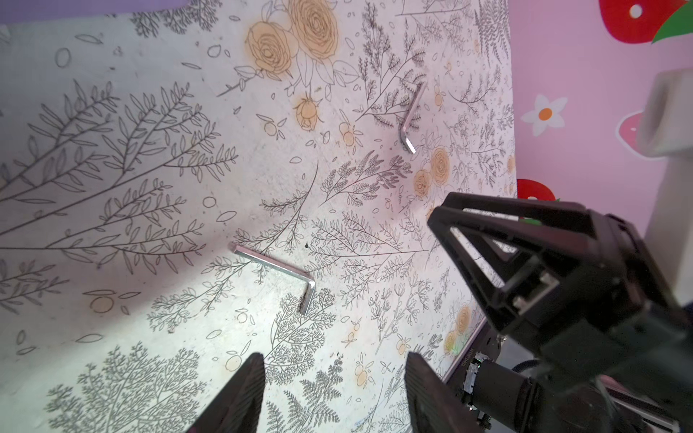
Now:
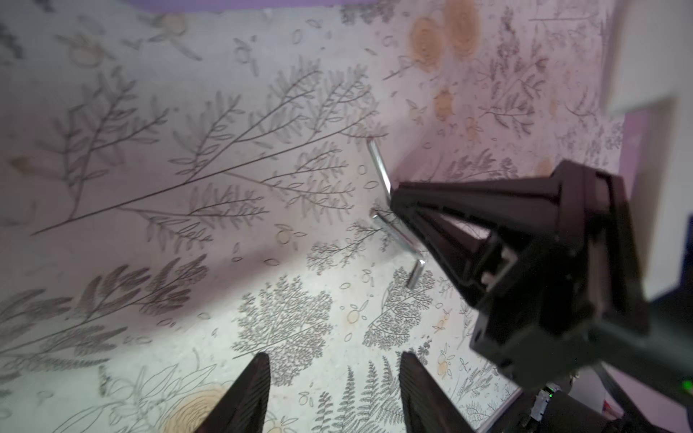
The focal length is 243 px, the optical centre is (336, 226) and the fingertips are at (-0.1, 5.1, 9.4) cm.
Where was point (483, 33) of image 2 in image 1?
[343, 32]
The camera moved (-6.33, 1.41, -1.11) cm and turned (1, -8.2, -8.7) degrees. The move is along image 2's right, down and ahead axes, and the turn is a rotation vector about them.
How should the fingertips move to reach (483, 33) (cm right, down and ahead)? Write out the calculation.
Same point in image 1: (343, 32)
Lens distortion: small
With the camera's turn undone = (343, 32) rotated by (-1, 8.2, 8.7) degrees = (407, 40)
Shift in x = 407 - 483 = -76 px
Pixels from centre = 407 - 336 = 71 px
Depth = (focal length * move right - pixels from centre * move ahead) / shift = (243 * (-6.33) - 71 * (-1.11)) / (-76) = (-1538.19 - (-78.81)) / (-76) = -1459.38 / (-76) = 19.2 cm
Right of the camera: about 11.6 cm
Down from the camera: about -14.4 cm
Offset = (right, down, depth) - fingertips = (11.6, -14.4, 19.2) - (-0.1, 5.1, 9.4) = (11.7, -19.5, 9.8) cm
Would the fingertips close on that exact spot? no
